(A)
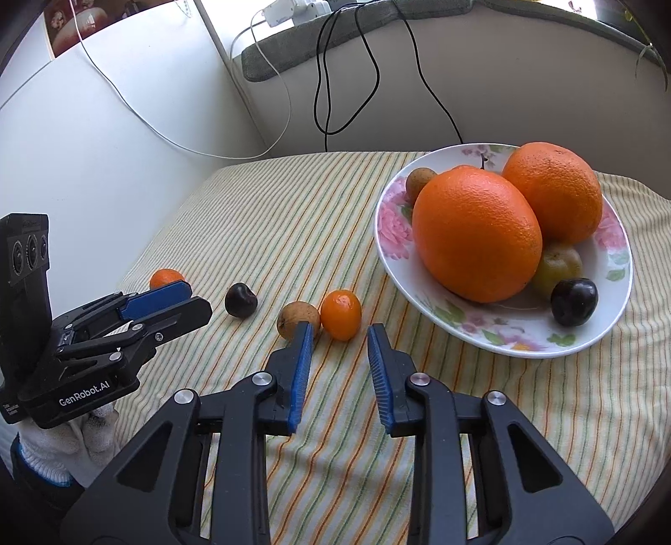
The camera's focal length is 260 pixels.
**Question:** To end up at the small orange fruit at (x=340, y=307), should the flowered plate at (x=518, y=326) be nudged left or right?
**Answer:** left

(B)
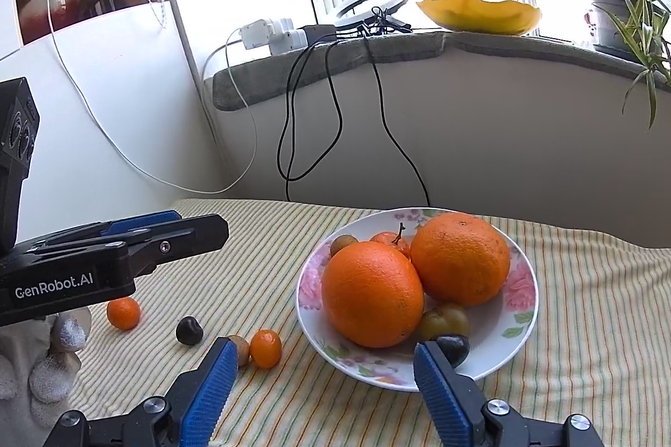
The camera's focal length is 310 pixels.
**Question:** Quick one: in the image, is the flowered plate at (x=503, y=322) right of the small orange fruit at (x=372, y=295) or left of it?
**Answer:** right

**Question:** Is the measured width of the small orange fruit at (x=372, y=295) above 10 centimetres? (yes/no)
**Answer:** no

